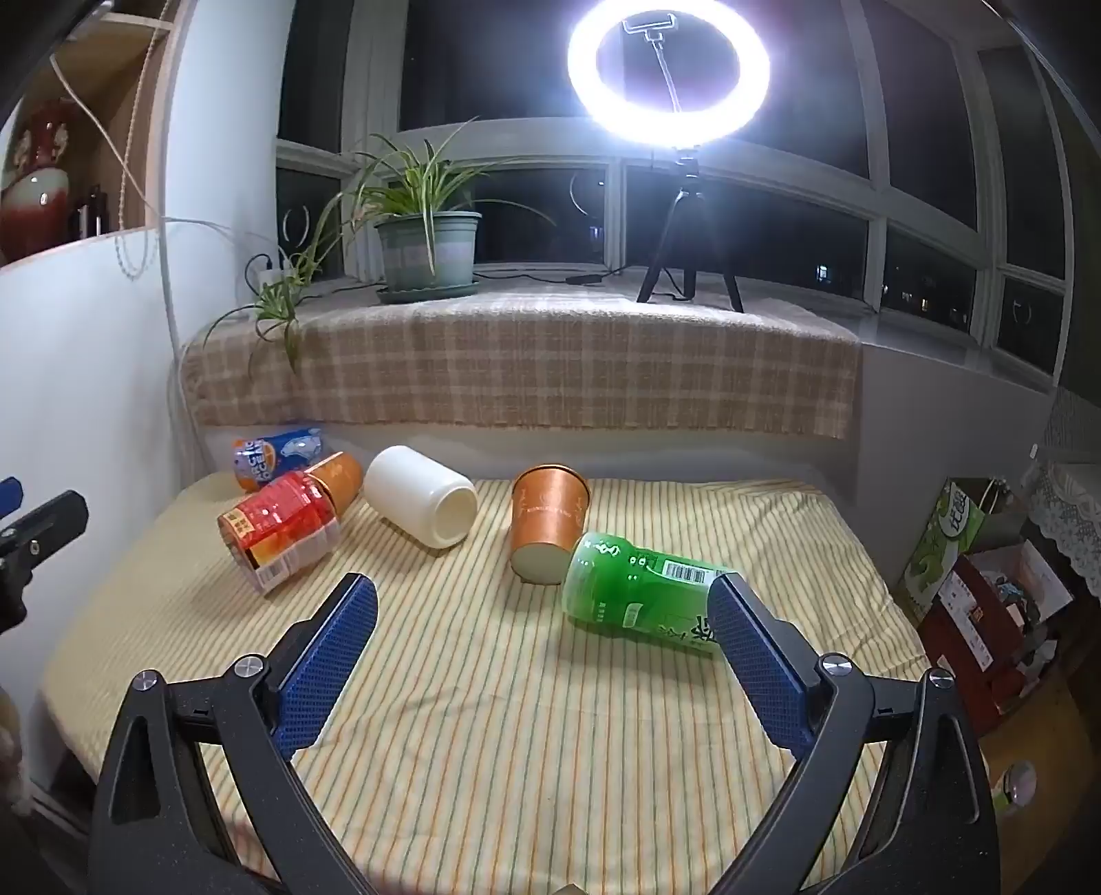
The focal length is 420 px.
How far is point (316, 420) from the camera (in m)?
0.485
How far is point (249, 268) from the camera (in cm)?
56.5
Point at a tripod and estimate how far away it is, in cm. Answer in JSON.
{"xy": [689, 203], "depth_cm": 41.8}
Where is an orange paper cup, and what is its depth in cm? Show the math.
Location: (548, 495)
Edges: (545, 584), (553, 464)
Apparent size = sqrt((553 - 545)^2 + (584 - 464)^2) = 120 px
True size: about 10.2 cm
Distance = focal length * true size / apparent size = 420 * 10.2 / 120 = 35.7 cm
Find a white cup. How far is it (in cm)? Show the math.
Location: (426, 498)
Edges: (401, 528), (439, 464)
Apparent size = sqrt((439 - 401)^2 + (528 - 464)^2) = 74 px
True size: about 6.7 cm
Distance = focal length * true size / apparent size = 420 * 6.7 / 74 = 38.0 cm
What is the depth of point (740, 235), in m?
1.006
